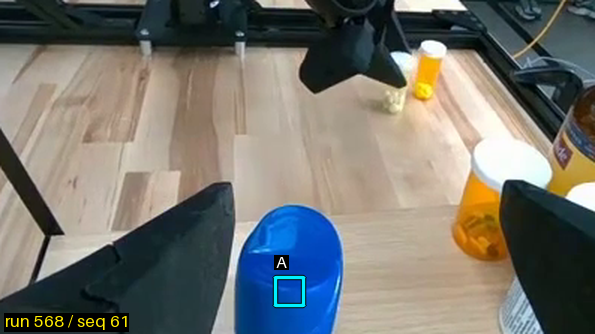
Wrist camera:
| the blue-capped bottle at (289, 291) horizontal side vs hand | Left. |
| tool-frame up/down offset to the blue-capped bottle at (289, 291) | Down by 6.1 cm. |
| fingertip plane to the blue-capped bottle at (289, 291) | 4.2 cm. |
